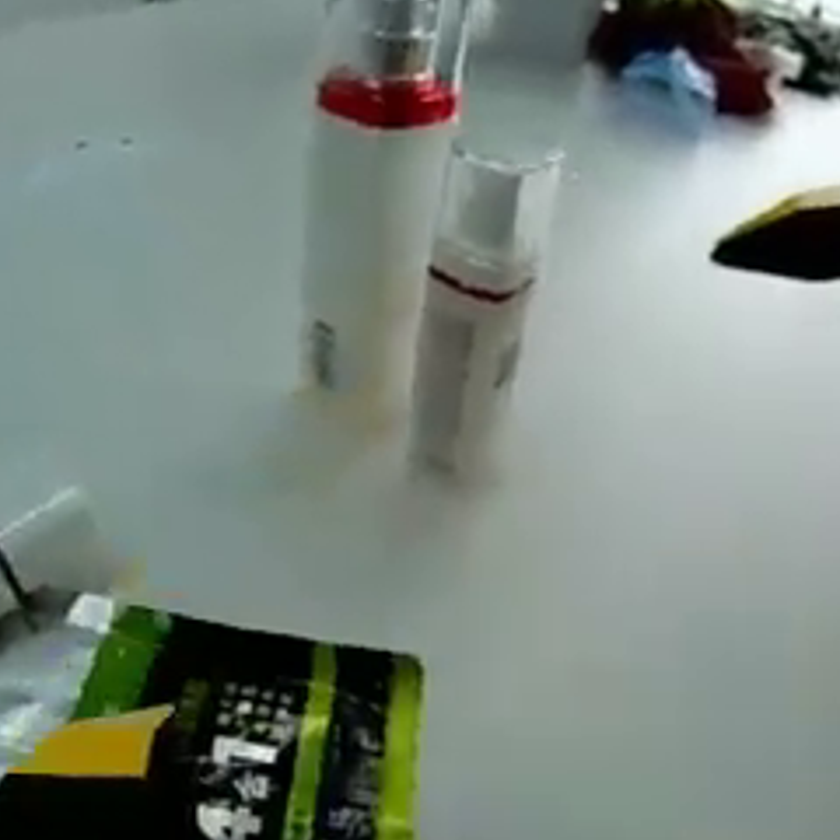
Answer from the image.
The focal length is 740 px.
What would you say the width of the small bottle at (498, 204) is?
It measures about 3 cm.

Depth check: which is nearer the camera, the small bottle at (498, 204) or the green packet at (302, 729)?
The green packet sits closer.

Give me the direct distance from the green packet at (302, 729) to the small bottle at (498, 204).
15 cm

